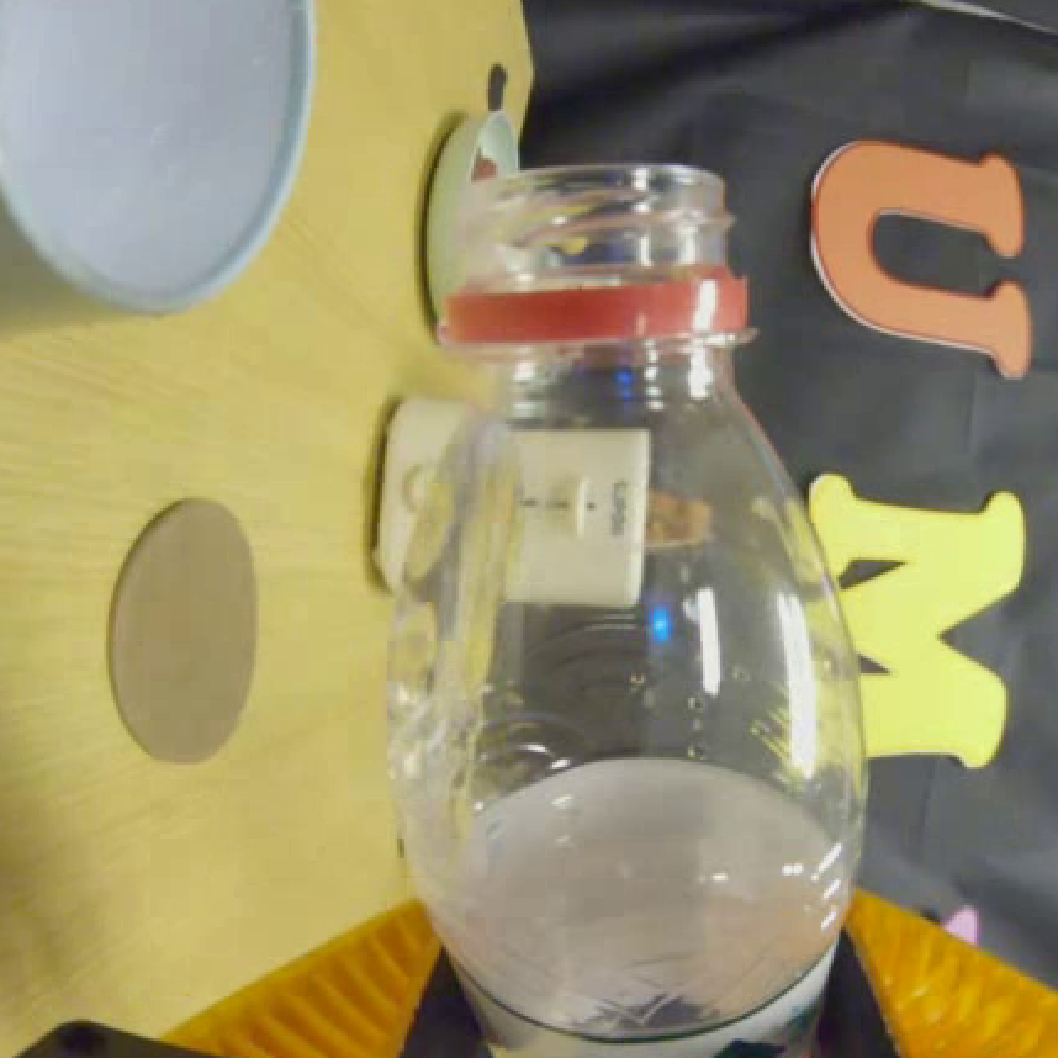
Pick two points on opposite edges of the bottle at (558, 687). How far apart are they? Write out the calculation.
True size ≈ 5.6 cm
Edge pixels: (387, 698), (857, 669)
Size in the image = √((857 - 387)² + (698 - 669)²) = 471 px
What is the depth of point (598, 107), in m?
0.807
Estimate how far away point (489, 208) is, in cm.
7.9
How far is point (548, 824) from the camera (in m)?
0.086
